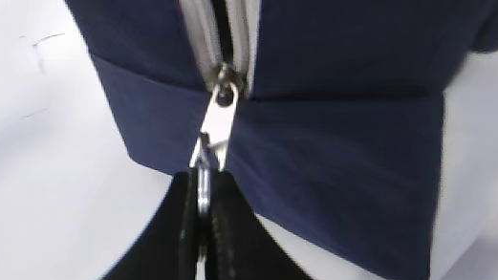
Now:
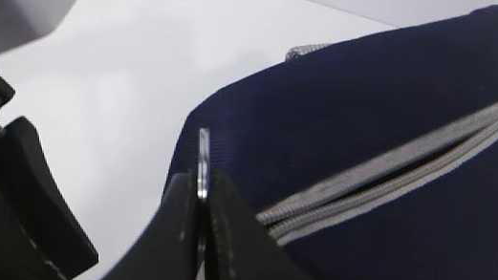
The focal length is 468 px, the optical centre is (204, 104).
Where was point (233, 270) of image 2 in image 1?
on the gripper
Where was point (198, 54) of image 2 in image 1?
out of view
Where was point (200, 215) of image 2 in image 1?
on the gripper
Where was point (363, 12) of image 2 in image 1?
out of view
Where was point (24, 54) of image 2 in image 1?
out of view
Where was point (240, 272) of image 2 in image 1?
on the gripper
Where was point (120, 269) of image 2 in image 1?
on the gripper
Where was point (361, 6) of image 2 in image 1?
out of view
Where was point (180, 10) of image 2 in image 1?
out of view
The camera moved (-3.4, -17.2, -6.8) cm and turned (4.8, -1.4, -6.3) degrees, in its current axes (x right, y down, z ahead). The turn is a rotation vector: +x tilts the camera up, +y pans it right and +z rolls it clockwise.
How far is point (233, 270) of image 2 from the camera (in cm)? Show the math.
In image 1: it moves with the camera, so can't triangulate
Depth by eye ≈ 7.6 cm
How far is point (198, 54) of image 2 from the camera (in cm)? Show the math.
In image 1: out of view, so can't triangulate
Depth by eye ≈ 57.8 cm
